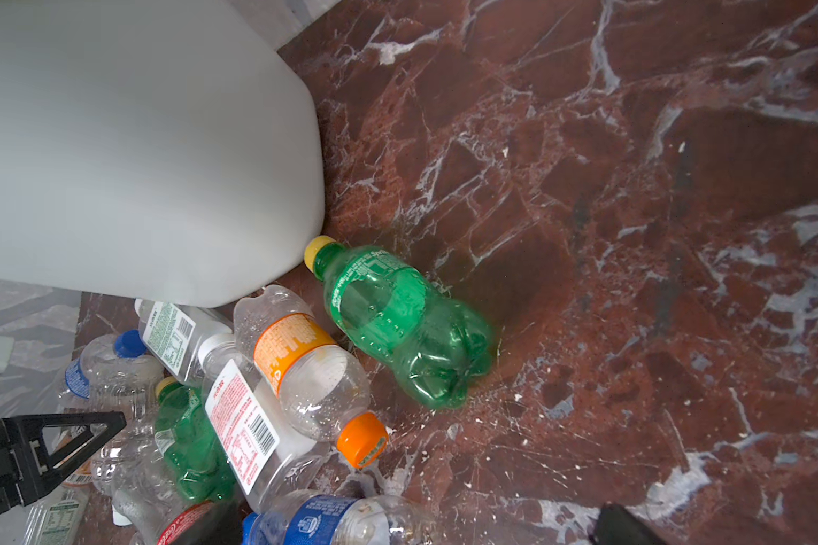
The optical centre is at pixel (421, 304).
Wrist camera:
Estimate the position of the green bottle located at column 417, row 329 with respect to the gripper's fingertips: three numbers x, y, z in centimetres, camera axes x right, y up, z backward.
[0.3, 4.2, -10.8]
